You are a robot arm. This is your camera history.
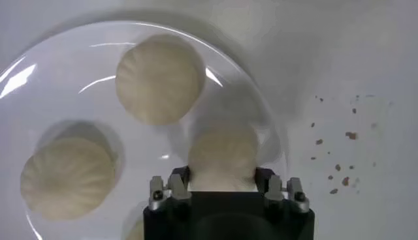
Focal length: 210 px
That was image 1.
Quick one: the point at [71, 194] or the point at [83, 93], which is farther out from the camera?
The more distant is the point at [83, 93].
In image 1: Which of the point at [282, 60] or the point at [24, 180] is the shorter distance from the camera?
I'd say the point at [24, 180].
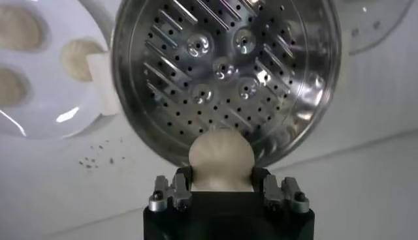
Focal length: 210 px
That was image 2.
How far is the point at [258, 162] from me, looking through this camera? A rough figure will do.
It's 32 cm away.
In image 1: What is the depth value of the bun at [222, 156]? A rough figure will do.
About 22 cm from the camera.
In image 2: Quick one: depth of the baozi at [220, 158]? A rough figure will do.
22 cm from the camera.
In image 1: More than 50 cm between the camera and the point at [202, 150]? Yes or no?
No.
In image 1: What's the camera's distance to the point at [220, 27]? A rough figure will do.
Approximately 24 cm.
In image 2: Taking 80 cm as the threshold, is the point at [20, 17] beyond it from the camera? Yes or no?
No.
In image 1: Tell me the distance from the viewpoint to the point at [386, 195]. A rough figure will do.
It's about 27 cm away.
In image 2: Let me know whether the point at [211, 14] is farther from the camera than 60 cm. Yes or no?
No.
